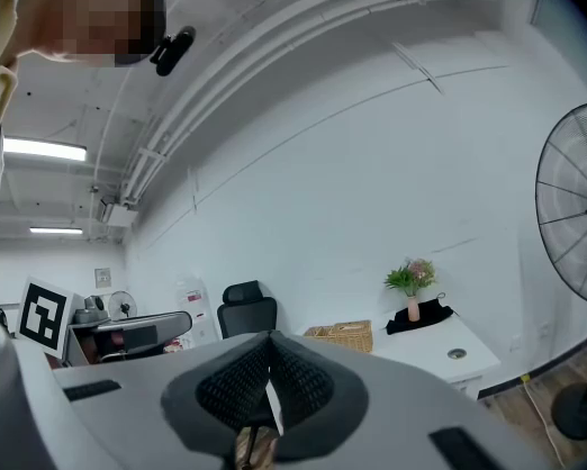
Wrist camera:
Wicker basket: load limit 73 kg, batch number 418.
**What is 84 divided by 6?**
84 divided by 6 is 14.

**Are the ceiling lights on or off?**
Switched on

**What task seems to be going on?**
No clear task is visible, as the gripper is holding nothing in a workspace.

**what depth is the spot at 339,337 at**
roughly 63 cm

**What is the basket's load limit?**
The basket's load limit is 73 kg.

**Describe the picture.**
A wide-angle view from a gripper shows a white-walled room with a black office chair, a wicker basket, a vase of flowers on a white table, and a fan at the right.

